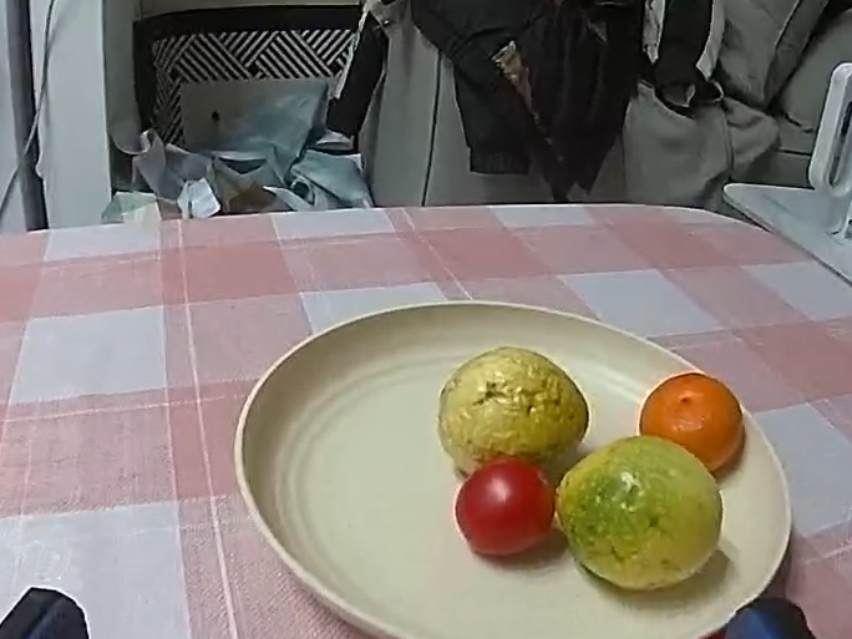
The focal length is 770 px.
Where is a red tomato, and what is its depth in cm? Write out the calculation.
Position in the image: (503, 507)
Edge pixels: (455, 507), (552, 507)
Apparent size = 552 - 455 = 97 px
True size ≈ 3.2 cm
Depth = focal length × true size / apparent size = 770 × 3.2 / 97 = 25.4 cm
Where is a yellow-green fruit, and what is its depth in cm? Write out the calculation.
Position in the image: (503, 406)
Edge pixels: (439, 417), (583, 396)
Apparent size = √((583 - 439)² + (417 - 396)²) = 146 px
True size ≈ 5.2 cm
Depth = focal length × true size / apparent size = 770 × 5.2 / 146 = 27.4 cm
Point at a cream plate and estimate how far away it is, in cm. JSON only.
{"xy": [345, 473], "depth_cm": 28.1}
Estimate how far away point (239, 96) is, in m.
1.789
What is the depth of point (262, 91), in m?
1.797
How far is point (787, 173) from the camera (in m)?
1.260
